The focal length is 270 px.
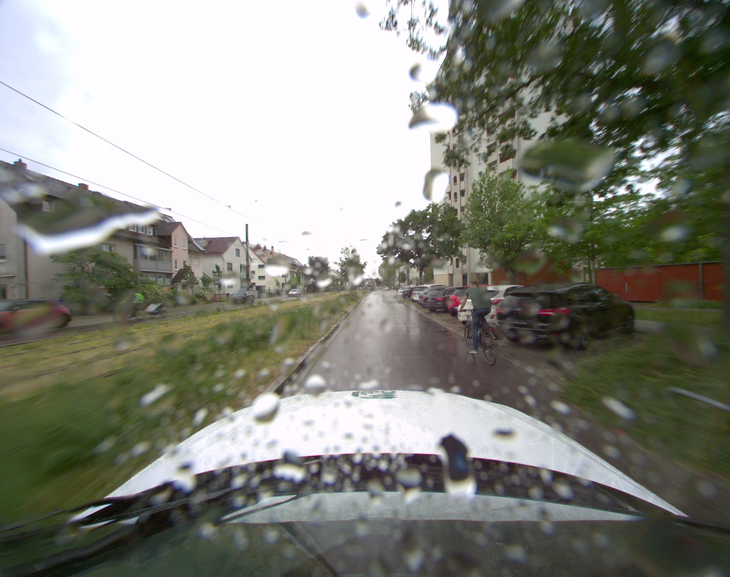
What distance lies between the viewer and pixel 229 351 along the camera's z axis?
611 centimetres

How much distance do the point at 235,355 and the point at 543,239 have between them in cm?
1379

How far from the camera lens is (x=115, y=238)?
25803 millimetres

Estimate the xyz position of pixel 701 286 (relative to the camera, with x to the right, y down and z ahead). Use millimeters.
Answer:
(18111, -22, 14922)

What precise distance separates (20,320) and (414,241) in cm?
2548

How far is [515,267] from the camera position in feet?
68.2

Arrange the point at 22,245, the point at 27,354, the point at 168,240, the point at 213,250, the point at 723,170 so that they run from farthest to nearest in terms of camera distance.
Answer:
1. the point at 213,250
2. the point at 168,240
3. the point at 22,245
4. the point at 27,354
5. the point at 723,170

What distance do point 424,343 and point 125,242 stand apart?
32525 mm

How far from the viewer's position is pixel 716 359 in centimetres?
318

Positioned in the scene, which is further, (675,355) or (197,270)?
(197,270)

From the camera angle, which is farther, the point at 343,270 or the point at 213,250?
the point at 213,250

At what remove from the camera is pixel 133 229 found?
31.8 meters

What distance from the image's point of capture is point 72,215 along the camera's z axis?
22.7 metres

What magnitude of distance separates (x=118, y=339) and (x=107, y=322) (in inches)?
349

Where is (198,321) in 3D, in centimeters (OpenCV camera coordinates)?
(-888, 177, 1412)

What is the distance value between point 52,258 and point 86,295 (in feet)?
17.5

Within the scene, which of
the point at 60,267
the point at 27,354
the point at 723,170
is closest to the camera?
the point at 723,170

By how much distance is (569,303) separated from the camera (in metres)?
6.17

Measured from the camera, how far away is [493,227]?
2097 cm

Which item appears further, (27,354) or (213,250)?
(213,250)

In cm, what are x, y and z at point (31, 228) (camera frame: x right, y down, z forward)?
(-2427, -413, 1956)

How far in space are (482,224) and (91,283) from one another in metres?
30.1

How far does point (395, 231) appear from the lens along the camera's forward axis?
27.5 m
